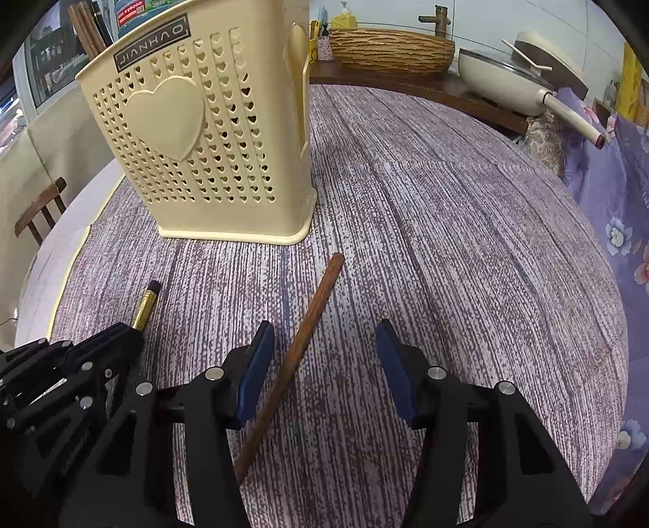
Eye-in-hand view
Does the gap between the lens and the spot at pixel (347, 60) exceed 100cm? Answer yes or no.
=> No.
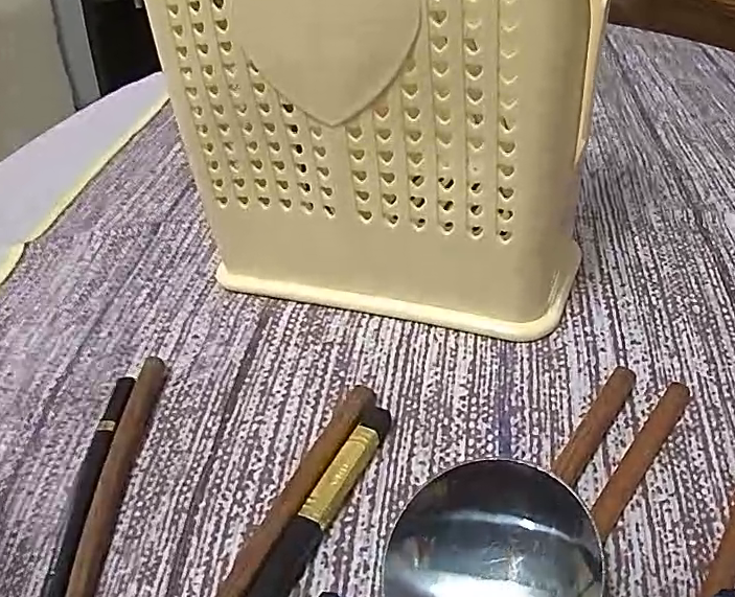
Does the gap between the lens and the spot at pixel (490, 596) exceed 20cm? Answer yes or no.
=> No.
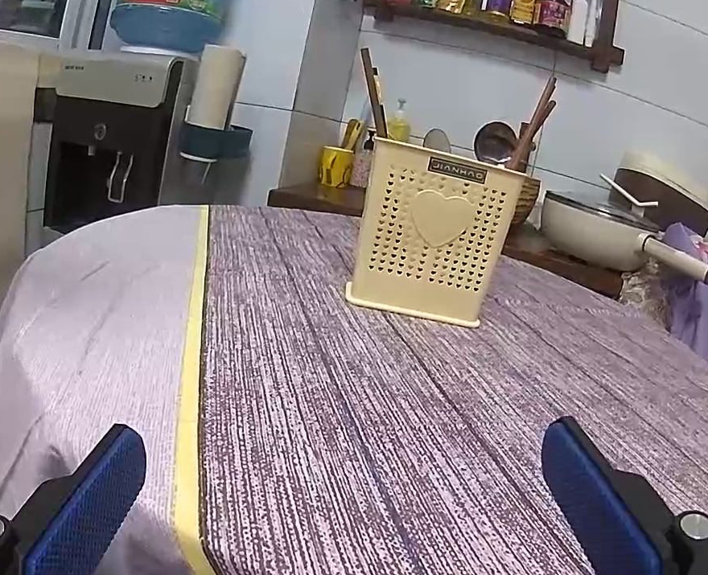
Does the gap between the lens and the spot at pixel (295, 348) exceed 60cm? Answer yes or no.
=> No.
